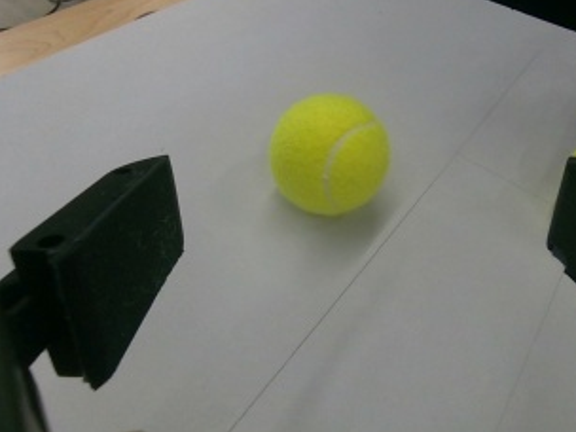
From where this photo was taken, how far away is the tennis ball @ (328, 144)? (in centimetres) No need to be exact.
20 centimetres
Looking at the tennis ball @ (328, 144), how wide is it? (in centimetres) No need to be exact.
6 centimetres
